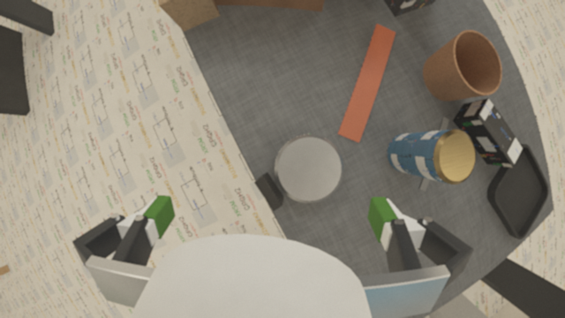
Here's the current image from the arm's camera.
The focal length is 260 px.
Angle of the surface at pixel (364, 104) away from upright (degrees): 90
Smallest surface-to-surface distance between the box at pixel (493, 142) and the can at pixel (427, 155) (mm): 74
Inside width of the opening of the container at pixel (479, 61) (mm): 80
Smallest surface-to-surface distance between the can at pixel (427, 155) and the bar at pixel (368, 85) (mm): 41
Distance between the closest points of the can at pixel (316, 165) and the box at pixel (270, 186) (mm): 6
